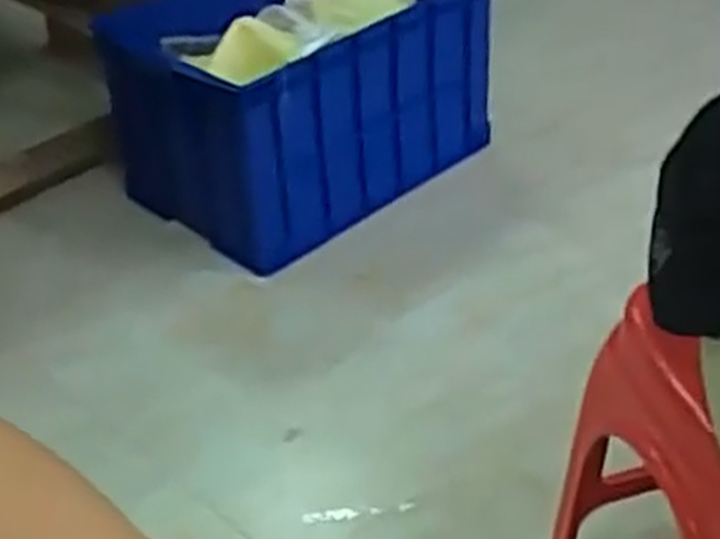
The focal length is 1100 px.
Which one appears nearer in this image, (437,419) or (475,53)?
(437,419)

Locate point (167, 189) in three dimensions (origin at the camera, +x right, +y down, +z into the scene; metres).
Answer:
(-0.316, -0.131, 1.793)

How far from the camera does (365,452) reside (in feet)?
5.06

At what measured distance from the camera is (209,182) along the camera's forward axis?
66.75 inches

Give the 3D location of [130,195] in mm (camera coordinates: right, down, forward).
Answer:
(-395, -128, 1877)

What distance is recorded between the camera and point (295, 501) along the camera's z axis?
1.48 metres

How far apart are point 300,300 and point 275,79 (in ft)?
1.13

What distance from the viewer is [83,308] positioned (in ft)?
5.99

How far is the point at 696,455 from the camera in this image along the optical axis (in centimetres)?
91.1

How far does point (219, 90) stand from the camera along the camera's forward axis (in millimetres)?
1569

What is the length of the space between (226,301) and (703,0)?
4.608 ft

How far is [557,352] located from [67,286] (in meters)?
0.82

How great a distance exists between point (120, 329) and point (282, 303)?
0.922ft

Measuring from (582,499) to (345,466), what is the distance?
0.35 meters

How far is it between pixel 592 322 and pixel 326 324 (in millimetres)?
408

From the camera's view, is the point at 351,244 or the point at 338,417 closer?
the point at 338,417

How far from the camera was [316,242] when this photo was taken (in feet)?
5.91

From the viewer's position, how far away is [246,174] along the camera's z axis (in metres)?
1.61

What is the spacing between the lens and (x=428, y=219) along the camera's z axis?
182.9 cm

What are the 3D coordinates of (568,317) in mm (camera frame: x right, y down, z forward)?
(319, 73, 1708)

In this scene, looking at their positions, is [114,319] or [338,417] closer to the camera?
[338,417]
